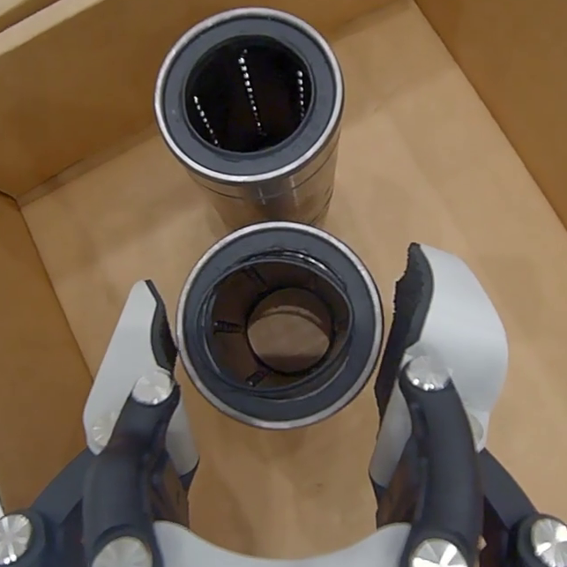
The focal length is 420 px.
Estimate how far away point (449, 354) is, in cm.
9.0
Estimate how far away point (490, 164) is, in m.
0.177
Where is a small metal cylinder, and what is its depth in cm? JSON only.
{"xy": [249, 88], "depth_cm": 12.9}
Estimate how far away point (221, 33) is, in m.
0.117
